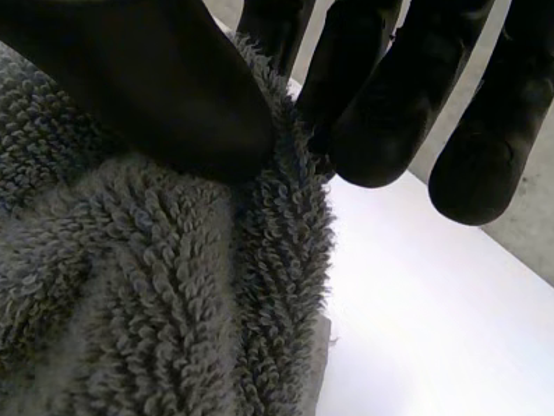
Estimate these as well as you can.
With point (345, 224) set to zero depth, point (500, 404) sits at -10 centimetres.
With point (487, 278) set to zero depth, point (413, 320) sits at -11 centimetres.
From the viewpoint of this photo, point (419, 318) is 46 centimetres away.
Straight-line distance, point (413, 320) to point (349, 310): 6 centimetres.
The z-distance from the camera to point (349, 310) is 43 centimetres.
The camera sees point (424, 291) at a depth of 49 centimetres.
